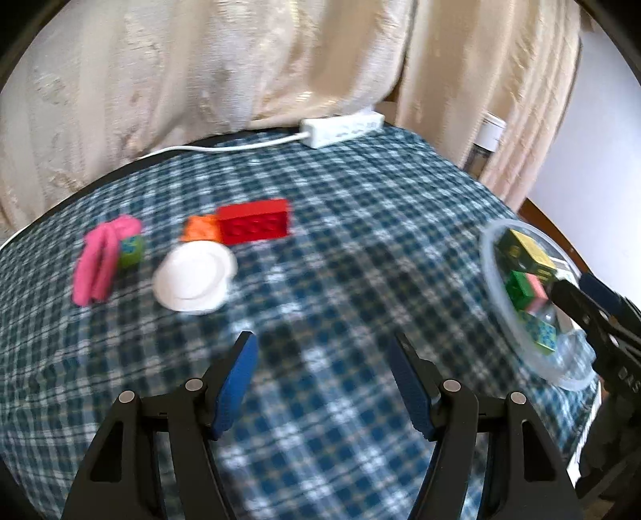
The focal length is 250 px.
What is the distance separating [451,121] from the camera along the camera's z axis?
438 mm

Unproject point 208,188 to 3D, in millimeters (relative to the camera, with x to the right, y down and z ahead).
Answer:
(-138, -101, 268)

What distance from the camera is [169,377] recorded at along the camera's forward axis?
136 millimetres

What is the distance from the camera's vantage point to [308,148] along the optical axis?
354 millimetres

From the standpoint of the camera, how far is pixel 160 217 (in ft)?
0.761

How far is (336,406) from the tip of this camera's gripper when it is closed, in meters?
0.053

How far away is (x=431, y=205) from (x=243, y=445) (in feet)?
1.027

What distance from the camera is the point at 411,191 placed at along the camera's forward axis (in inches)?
11.84

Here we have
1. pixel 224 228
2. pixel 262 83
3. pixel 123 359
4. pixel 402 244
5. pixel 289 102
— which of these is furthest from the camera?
pixel 289 102

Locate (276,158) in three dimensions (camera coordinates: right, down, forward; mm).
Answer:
(-64, -163, 325)

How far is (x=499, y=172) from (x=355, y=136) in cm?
95.2

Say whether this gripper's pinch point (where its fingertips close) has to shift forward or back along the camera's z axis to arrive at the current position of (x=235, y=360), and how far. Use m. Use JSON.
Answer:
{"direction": "back", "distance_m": 0.040}

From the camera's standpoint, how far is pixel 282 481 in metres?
0.106

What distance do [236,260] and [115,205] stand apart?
227mm

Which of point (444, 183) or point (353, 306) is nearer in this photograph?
point (353, 306)

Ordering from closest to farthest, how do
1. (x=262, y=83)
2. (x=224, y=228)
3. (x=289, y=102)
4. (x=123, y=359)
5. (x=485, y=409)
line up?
(x=485, y=409)
(x=123, y=359)
(x=224, y=228)
(x=262, y=83)
(x=289, y=102)

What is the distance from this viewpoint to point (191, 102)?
0.870 feet

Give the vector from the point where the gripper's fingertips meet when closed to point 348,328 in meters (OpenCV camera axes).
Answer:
(0.020, 0.007, 0.045)

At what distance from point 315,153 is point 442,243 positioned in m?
0.227

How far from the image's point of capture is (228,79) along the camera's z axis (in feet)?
0.800

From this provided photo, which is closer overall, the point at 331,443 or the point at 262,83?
the point at 331,443

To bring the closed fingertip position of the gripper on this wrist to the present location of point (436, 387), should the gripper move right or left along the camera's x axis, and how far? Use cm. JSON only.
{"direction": "right", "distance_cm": 4.1}

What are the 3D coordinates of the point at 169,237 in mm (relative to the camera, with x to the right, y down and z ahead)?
(-154, -34, 215)

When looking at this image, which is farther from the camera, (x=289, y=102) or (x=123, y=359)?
(x=289, y=102)

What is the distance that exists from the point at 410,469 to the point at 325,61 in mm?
534

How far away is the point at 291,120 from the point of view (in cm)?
34.5

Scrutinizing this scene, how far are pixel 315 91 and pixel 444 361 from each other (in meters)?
0.428
